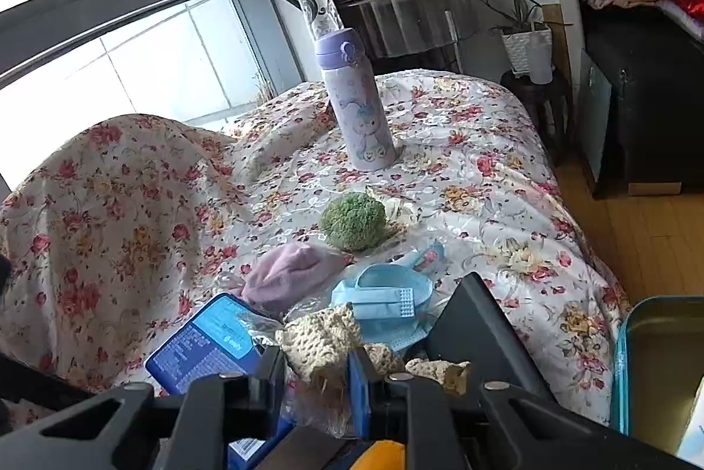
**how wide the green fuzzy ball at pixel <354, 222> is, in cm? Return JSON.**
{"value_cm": 7}

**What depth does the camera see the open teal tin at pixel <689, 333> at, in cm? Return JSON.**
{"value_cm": 24}

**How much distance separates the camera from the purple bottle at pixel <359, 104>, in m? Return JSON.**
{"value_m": 0.52}

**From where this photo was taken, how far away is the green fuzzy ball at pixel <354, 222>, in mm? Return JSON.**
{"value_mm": 413}

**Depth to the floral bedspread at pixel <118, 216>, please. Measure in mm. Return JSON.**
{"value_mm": 499}

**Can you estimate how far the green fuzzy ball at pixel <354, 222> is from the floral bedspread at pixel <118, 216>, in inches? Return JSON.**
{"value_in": 11}

